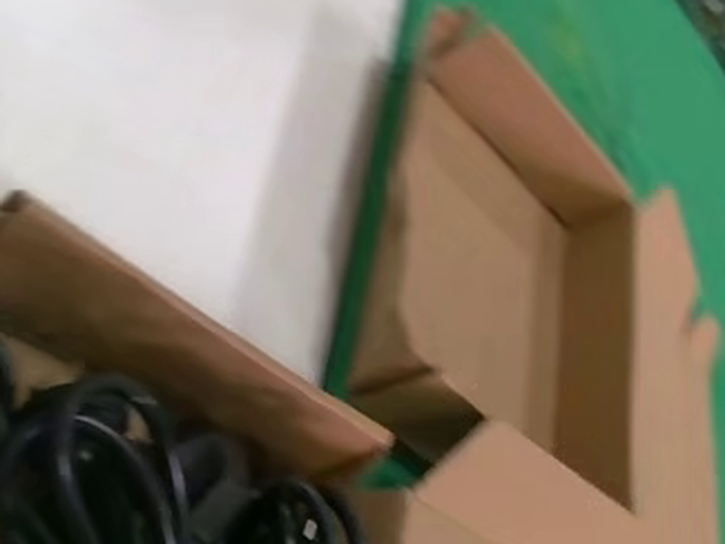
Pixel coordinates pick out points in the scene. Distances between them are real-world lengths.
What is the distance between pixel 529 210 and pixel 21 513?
1.460 feet

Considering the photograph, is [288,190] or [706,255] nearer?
[288,190]

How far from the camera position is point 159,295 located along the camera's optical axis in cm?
27.8

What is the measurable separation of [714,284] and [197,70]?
601 mm

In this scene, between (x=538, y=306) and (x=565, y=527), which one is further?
(x=538, y=306)

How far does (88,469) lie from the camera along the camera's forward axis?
0.809ft

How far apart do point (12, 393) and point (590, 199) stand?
442 mm

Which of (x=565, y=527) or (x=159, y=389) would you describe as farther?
(x=565, y=527)

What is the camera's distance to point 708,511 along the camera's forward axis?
66.7 centimetres

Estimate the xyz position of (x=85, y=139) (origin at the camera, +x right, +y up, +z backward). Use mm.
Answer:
(-112, 54, -350)

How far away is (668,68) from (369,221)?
588 millimetres

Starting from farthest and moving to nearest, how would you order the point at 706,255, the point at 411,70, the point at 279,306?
1. the point at 706,255
2. the point at 411,70
3. the point at 279,306

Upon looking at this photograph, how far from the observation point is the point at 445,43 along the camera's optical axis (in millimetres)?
526

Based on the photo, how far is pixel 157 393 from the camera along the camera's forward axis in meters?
0.320

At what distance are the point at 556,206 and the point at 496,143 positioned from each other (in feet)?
0.235

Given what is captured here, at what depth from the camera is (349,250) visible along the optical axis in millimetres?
456

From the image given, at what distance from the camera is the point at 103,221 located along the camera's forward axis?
1.130ft

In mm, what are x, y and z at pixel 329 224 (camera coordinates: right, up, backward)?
(-18, 24, -450)

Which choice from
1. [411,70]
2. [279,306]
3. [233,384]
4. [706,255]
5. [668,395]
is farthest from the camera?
[706,255]

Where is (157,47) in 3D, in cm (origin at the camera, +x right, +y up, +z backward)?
(-9.4, 10.3, -39.8)

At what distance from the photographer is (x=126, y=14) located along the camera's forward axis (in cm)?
39.0

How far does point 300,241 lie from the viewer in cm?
42.9

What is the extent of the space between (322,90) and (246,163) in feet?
0.286
